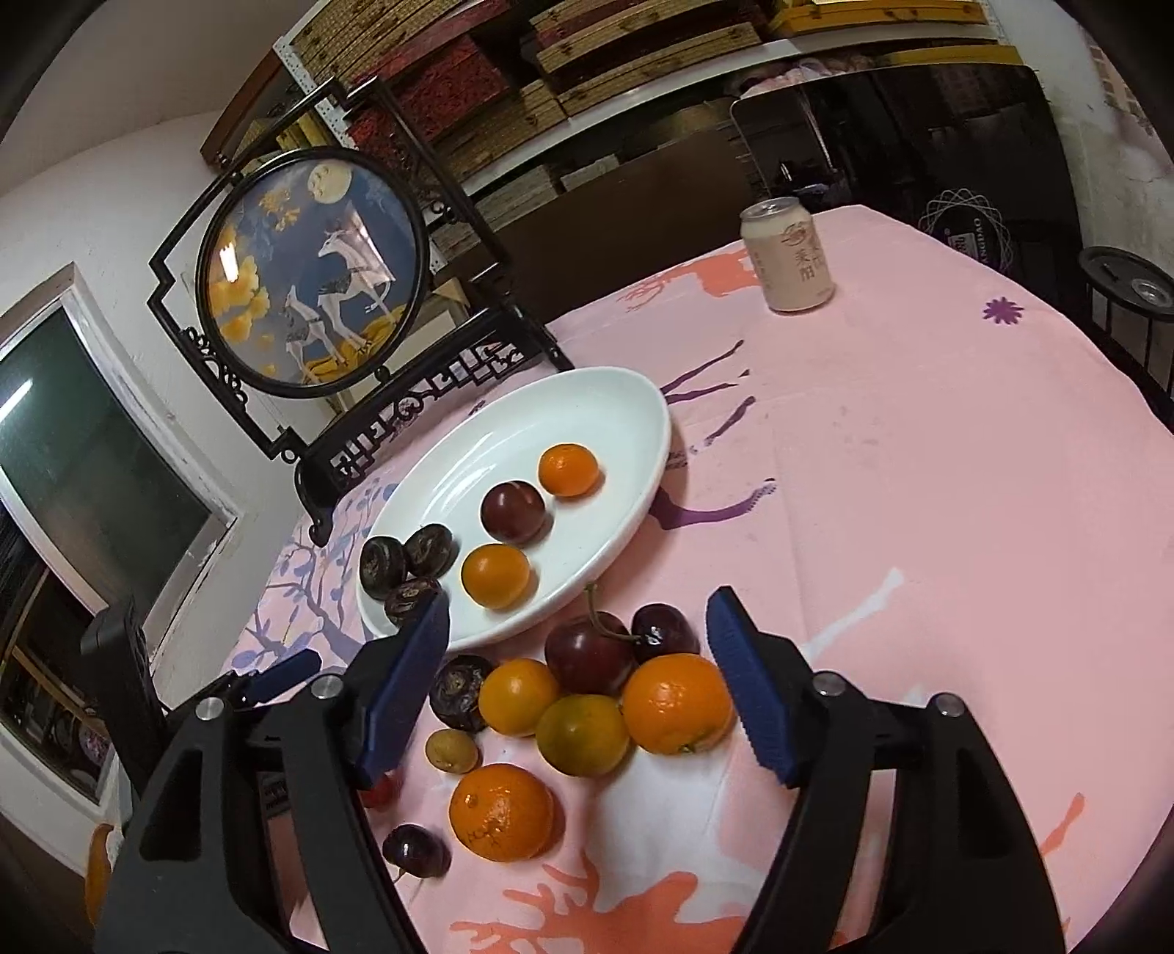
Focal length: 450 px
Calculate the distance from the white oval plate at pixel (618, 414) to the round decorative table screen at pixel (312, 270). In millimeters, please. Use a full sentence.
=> The distance of the white oval plate at pixel (618, 414) from the round decorative table screen at pixel (312, 270) is about 401 mm.
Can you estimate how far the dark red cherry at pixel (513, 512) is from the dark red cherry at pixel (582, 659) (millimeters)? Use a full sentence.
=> In the real scene, the dark red cherry at pixel (582, 659) and the dark red cherry at pixel (513, 512) are separated by 113 mm, point to point.
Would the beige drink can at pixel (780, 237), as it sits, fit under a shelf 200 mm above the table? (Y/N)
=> Y
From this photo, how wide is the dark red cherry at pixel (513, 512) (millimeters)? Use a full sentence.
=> Edge to edge, the dark red cherry at pixel (513, 512) spans 39 mm.
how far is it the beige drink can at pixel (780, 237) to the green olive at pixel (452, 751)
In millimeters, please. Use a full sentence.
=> A string stretched from the beige drink can at pixel (780, 237) to the green olive at pixel (452, 751) would measure 399 mm.
